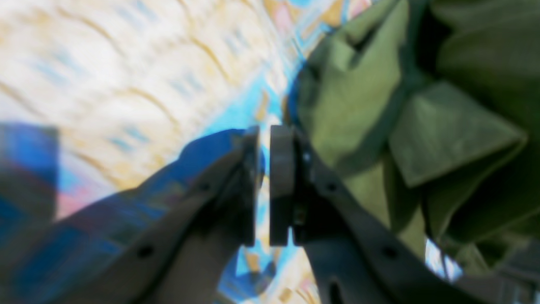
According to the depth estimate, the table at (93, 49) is 88 millimetres from the camera.
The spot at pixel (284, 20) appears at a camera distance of 132 millimetres.
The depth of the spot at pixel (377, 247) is 63 millimetres.
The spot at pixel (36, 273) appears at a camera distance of 83 millimetres.
